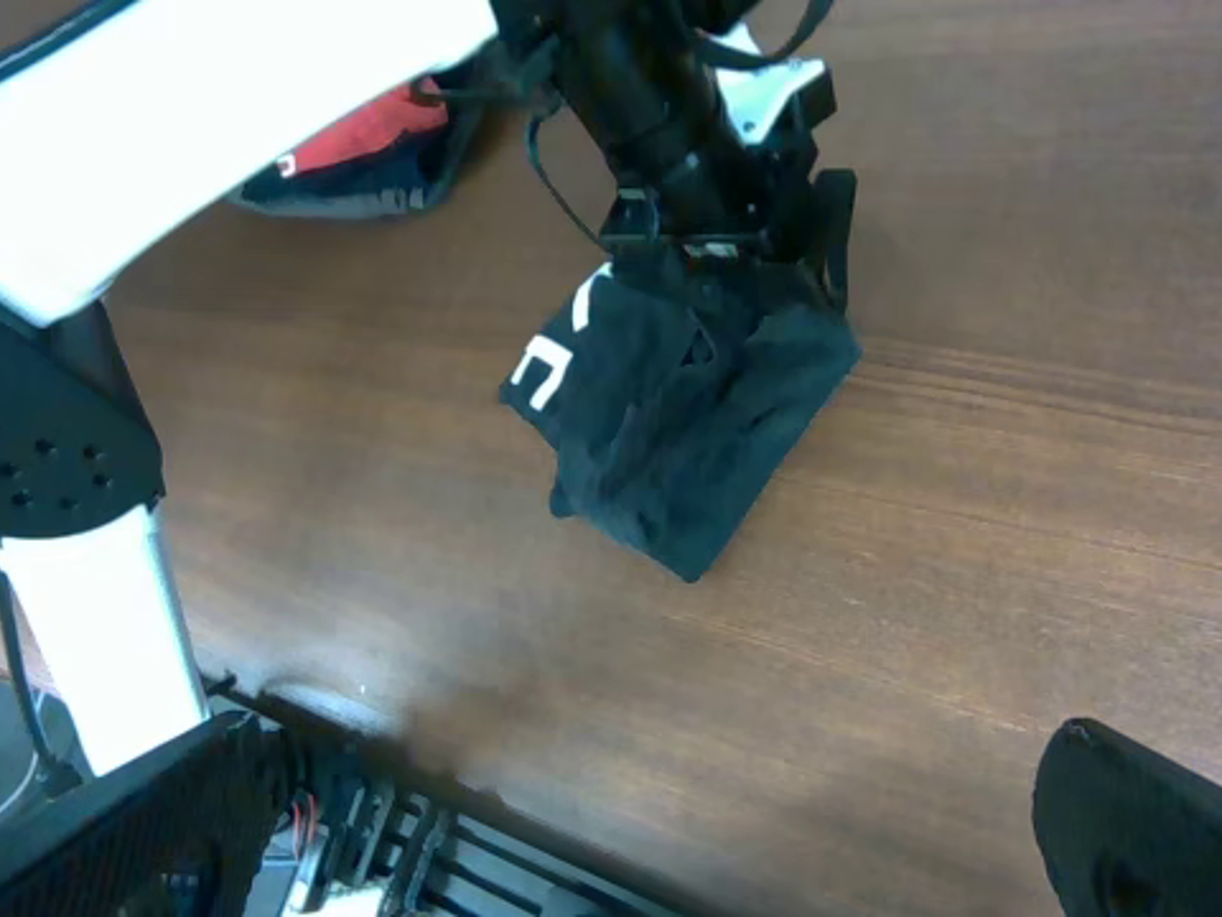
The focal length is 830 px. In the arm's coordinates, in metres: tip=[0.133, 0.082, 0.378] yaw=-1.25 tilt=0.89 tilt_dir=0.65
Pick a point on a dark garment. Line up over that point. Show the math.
Dark garment: pixel (709, 365)
Spot straight below the gripper: (937, 795)
Error right in the picture ~ -0.103 m
Error up in the picture ~ 0.246 m
Picture right, in the arm's axes = (cos(yaw), sin(yaw)) = (cos(-1.25), sin(-1.25)) = (0.315, -0.949)
Picture up, in the arm's axes = (-sin(yaw), cos(yaw)) = (0.949, 0.315)
Move = error right * picture right + error up * picture up = -0.103 * (0.315, -0.949) + 0.246 * (0.949, 0.315) = (0.201, 0.175) m
Goal = tip + move = (0.133, 0.082) + (0.201, 0.175) = (0.334, 0.257) m
Distance to move = sqrt(0.201**2 + 0.175**2) = 0.267 m
Lined up before moving (within 0.02 m)? 0.267 >= 0.02, so no
